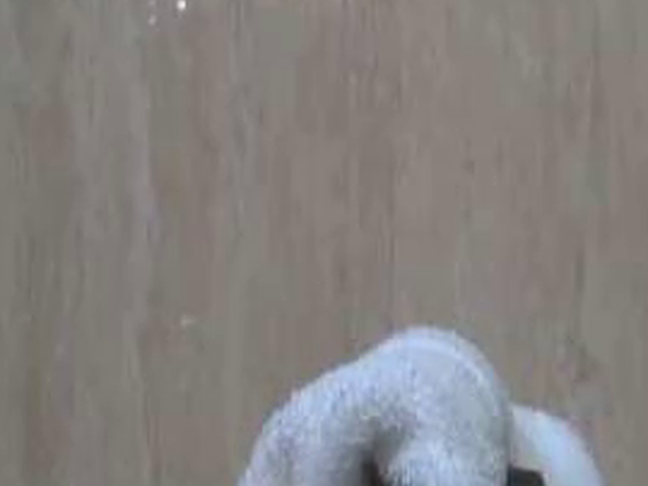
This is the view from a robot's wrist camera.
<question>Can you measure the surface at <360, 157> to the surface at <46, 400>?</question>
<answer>Just about 17.9 centimeters.</answer>
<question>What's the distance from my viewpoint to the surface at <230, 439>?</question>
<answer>Somewhere near 39.5 centimeters.</answer>
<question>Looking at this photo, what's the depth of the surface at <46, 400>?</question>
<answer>It's roughly 40.9 centimeters from the lens.</answer>
